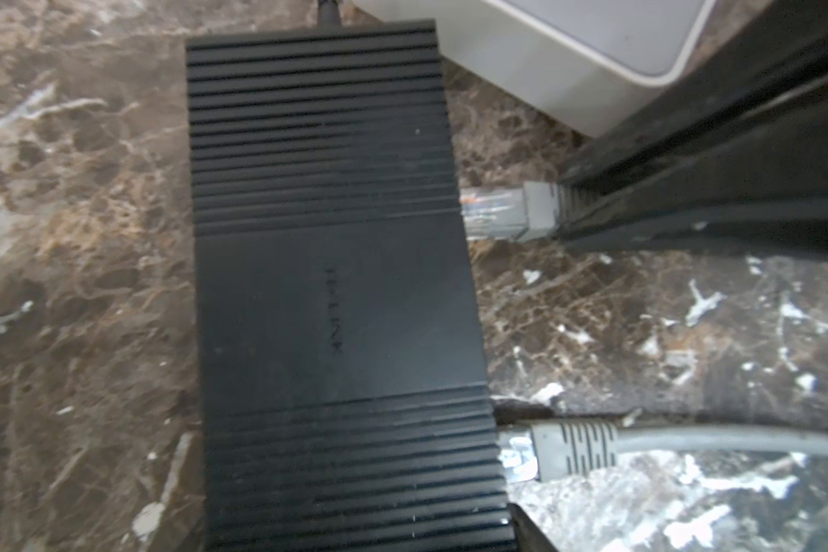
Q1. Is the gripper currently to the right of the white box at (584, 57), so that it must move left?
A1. No

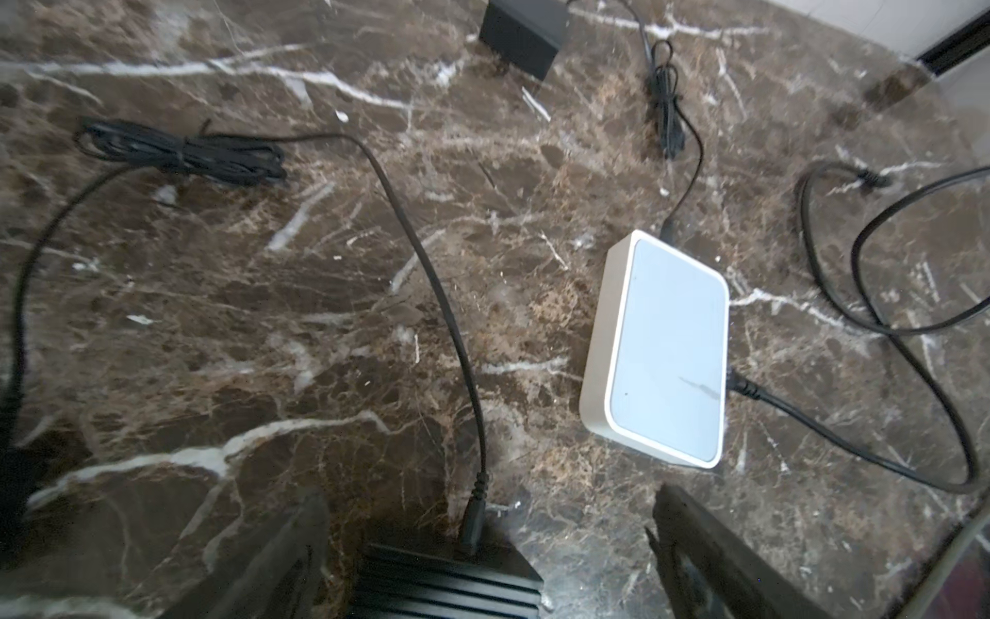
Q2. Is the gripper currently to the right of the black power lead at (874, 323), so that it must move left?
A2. No

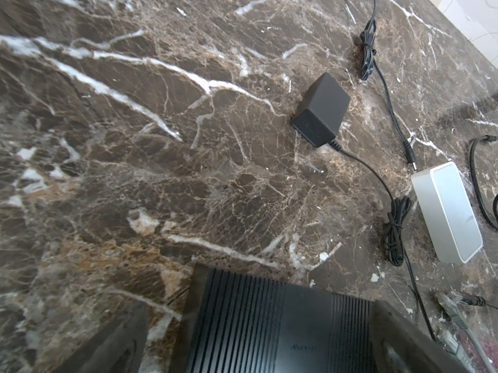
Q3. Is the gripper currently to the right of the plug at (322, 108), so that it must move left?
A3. No

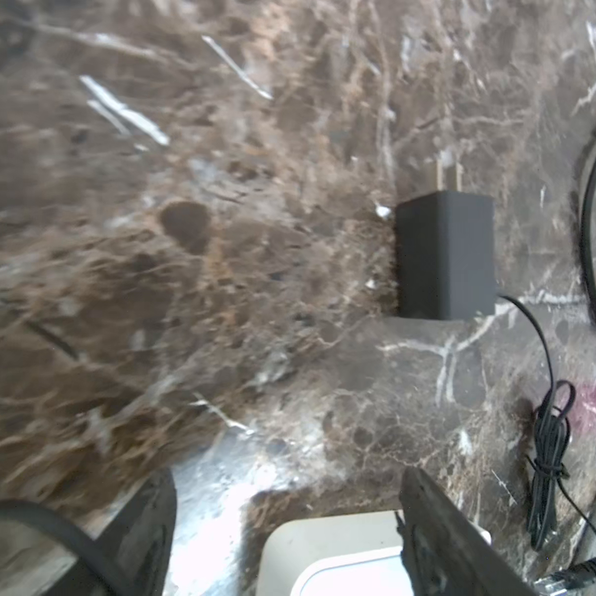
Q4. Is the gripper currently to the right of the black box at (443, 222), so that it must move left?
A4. No

